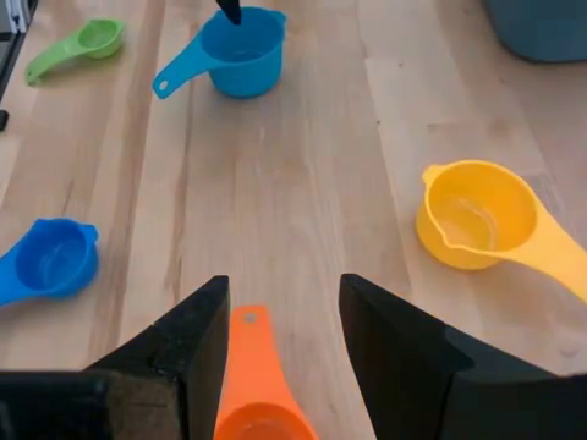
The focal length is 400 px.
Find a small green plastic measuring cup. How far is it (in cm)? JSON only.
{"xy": [94, 42], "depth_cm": 46.4}
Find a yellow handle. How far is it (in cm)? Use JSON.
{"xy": [552, 252], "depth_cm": 26.7}
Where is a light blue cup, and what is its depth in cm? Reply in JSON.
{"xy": [234, 50], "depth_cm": 43.8}
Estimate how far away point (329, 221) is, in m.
0.35
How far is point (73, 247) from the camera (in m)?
0.35
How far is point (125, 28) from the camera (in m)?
0.49
